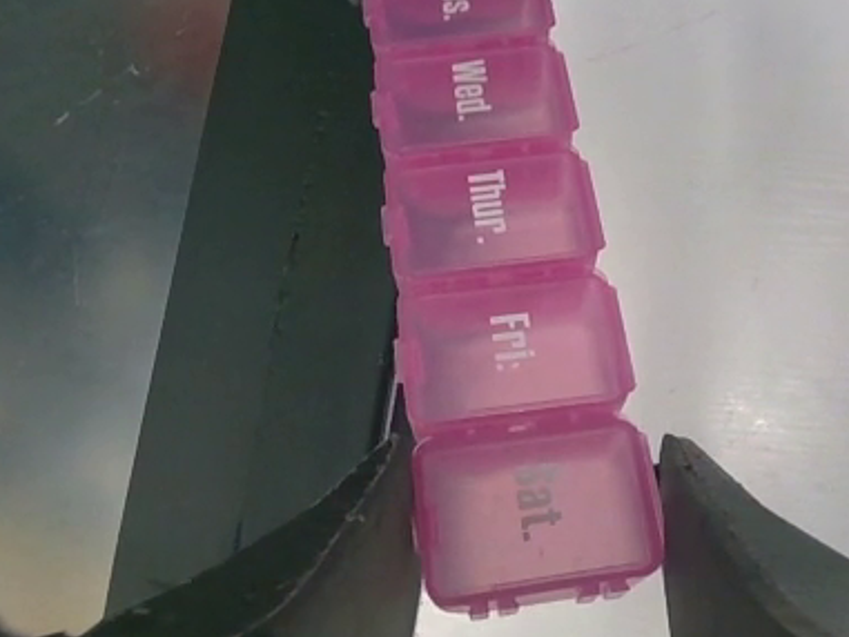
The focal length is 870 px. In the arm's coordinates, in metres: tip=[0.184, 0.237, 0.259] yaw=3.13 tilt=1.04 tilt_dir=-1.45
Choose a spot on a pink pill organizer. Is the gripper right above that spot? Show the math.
Pink pill organizer: at (533, 479)
Spot straight below the gripper: (540, 461)
Error right in the picture ≈ 0.001 m
Error up in the picture ≈ -0.004 m
Picture right, in the arm's axes = (cos(yaw), sin(yaw)) = (cos(3.13), sin(3.13)) = (-1.000, 0.012)
Picture up, in the arm's axes = (-sin(yaw), cos(yaw)) = (-0.012, -1.000)
Move = error right × picture right + error up × picture up = 0.001 × (-1.000, 0.012) + (-0.004) × (-0.012, -1.000) = (-0.001, 0.004) m
Goal = tip + move = (0.184, 0.237) + (-0.001, 0.004) = (0.183, 0.241) m
Length of the move = √((-0.001)² + 0.004²) = 0.004 m
Lined up (within 0.02 m)? 0.004 < 0.02, so yes
